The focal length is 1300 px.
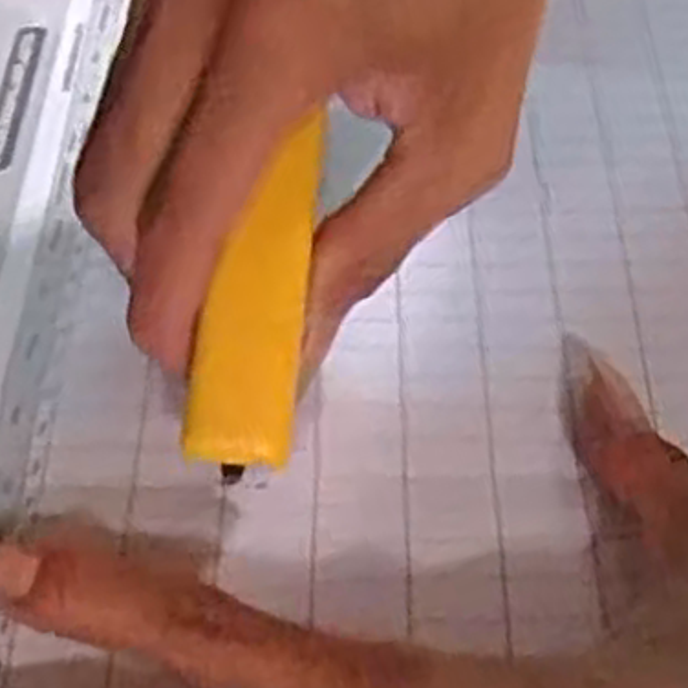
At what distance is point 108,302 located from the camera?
12.66 inches

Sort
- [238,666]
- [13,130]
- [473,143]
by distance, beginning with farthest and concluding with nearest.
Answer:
[13,130]
[473,143]
[238,666]

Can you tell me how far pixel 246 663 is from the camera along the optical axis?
0.246m

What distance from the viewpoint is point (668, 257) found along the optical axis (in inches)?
12.93

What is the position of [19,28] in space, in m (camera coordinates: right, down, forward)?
(-0.096, -0.093, 0.385)

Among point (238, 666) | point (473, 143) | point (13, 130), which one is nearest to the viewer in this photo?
point (238, 666)

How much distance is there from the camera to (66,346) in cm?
31.1

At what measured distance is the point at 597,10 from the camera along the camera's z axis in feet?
1.269

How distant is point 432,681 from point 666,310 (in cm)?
12.7

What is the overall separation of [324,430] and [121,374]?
5.0 cm

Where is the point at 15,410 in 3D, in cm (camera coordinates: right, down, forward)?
(-7.3, 1.4, 30.0)

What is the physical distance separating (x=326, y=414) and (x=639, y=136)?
127mm

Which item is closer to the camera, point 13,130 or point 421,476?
point 421,476

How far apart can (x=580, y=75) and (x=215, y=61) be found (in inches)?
5.97

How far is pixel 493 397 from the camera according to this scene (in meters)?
0.303

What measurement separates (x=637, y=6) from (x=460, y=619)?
0.696ft

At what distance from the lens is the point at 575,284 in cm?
32.4

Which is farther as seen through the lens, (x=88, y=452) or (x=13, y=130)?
(x=13, y=130)

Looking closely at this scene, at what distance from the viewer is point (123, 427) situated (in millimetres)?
299

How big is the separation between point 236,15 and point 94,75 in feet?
0.457

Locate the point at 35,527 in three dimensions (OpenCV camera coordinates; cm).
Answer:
(-6.3, 3.7, 28.1)

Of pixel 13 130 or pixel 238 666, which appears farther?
pixel 13 130

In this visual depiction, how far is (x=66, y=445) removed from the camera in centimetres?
29.5
